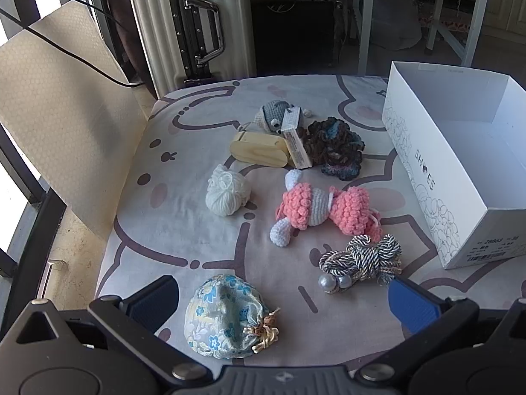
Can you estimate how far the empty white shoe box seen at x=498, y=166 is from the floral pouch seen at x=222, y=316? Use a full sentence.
As the crow flies, the floral pouch seen at x=222, y=316 to the empty white shoe box seen at x=498, y=166 is 49.7 centimeters.
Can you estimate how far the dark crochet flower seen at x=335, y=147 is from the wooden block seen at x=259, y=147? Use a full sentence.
As the crow flies, the wooden block seen at x=259, y=147 to the dark crochet flower seen at x=335, y=147 is 10.9 centimeters.
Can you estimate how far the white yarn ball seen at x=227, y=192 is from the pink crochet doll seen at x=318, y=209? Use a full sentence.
As the crow flies, the pink crochet doll seen at x=318, y=209 to the white yarn ball seen at x=227, y=192 is 11.6 centimeters.
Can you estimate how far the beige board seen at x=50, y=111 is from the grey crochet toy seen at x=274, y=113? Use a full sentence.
As the crow flies, the grey crochet toy seen at x=274, y=113 to the beige board seen at x=50, y=111 is 34.2 centimeters.
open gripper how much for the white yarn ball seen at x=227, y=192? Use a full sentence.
The real width of the white yarn ball seen at x=227, y=192 is roughly 5.5 centimeters.
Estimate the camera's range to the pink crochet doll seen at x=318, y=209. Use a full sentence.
Along the camera's viewing axis, the pink crochet doll seen at x=318, y=209 is 36.8 centimeters out.
